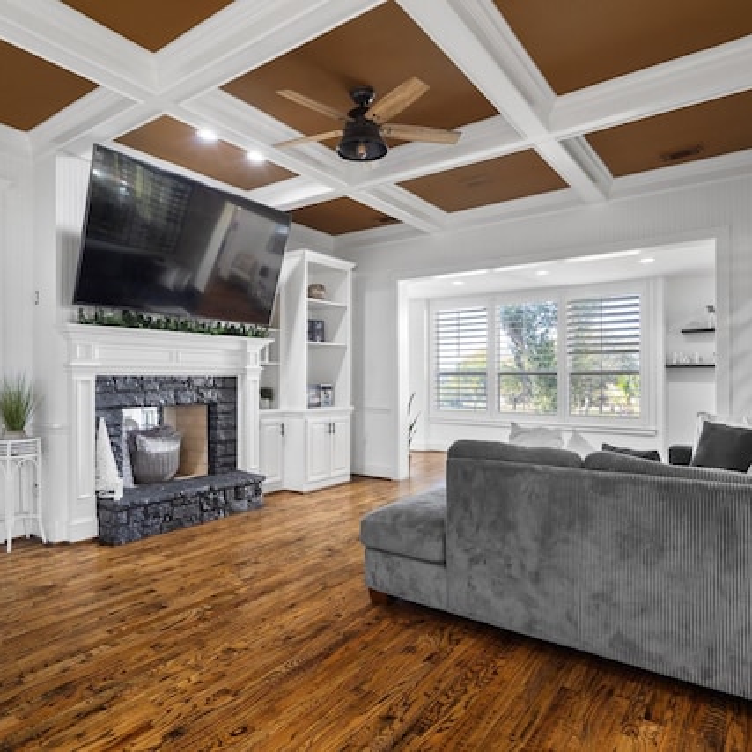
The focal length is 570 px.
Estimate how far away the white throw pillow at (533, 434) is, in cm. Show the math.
Endpoints: (508, 433), (564, 441)
True span: about 36.7 cm
Span in the image = sqrt((564 - 508)^2 + (441 - 433)^2) = 57 px
Distance from the camera = focal length * true span / span in the image = 570 * 36.7 / 57 = 367.0 cm
